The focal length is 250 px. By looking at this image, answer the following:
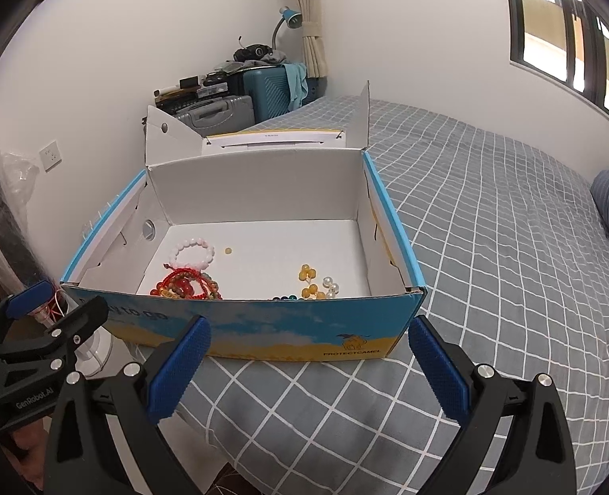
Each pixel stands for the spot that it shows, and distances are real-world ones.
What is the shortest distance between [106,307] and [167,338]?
0.099 metres

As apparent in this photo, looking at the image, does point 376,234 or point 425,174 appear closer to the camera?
point 376,234

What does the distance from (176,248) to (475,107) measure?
125.6 centimetres

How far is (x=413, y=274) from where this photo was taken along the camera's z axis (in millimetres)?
156

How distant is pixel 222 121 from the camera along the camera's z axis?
0.859 m

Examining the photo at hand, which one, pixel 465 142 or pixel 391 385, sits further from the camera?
pixel 465 142

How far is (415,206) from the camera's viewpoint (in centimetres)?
42.2

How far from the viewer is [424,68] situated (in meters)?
0.833

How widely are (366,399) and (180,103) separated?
1.094 metres

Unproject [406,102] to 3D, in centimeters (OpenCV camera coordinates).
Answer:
(50.0, -72.6, 99.8)

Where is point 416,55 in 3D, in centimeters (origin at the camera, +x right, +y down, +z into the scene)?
(52.3, -91.8, 81.1)

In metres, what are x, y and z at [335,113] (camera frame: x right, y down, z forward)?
(0.134, -0.609, 0.991)

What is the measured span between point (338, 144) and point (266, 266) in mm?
353

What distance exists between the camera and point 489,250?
1.068 ft

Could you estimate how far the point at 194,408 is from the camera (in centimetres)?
19.4

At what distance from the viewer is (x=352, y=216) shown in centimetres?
37.9

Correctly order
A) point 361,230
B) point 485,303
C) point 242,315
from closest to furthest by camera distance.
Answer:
point 242,315 → point 485,303 → point 361,230

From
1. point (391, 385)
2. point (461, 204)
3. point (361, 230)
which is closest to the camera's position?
point (391, 385)

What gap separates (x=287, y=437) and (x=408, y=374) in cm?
13.0

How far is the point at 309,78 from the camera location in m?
1.086

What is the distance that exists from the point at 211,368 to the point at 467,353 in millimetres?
273

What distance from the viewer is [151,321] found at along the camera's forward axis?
0.180m

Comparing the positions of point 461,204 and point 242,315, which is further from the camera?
point 461,204
